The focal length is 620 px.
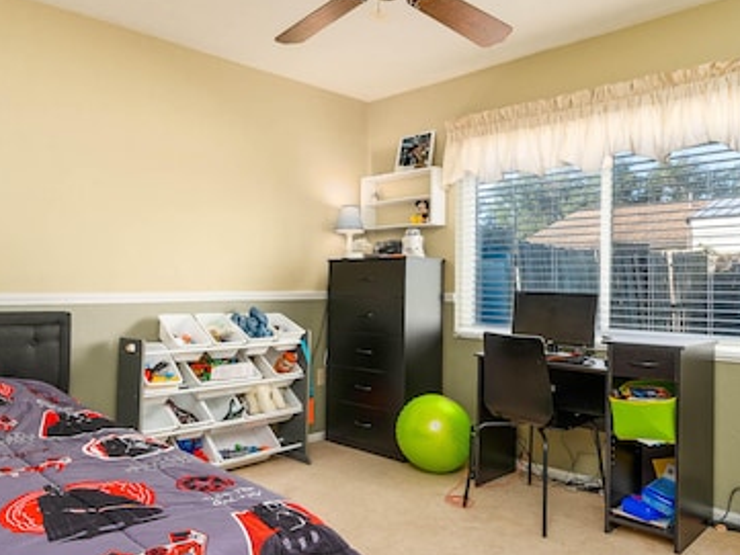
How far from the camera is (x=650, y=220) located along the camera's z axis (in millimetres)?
3572

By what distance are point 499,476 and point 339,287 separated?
65.2 inches

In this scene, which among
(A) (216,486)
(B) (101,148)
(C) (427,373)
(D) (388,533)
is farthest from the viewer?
(C) (427,373)

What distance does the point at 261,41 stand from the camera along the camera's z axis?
12.4 feet

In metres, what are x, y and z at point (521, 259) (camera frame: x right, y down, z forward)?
(0.98, -0.12, 4.14)

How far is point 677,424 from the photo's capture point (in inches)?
113

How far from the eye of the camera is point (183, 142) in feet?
12.7

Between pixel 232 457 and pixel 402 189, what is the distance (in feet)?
7.61

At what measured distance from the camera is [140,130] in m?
3.65

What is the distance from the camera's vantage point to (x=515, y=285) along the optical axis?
4173mm

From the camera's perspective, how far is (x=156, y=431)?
3.36m

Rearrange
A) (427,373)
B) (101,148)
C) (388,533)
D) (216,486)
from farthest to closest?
(427,373) → (101,148) → (388,533) → (216,486)

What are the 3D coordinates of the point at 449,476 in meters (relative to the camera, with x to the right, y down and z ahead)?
(0.47, 1.20, 3.79)

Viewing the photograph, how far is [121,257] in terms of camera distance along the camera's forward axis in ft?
11.8

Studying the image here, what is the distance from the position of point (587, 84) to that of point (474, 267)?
1357 mm

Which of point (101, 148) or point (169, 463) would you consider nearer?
point (169, 463)

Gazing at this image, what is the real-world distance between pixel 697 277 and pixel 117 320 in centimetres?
322

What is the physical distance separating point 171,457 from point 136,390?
133 centimetres

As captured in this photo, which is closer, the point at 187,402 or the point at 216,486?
the point at 216,486

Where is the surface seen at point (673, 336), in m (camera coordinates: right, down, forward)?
(1.54, 0.30, 3.28)

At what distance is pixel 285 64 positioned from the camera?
13.6ft

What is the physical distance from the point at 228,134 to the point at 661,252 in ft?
8.98

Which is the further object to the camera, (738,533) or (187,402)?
(187,402)
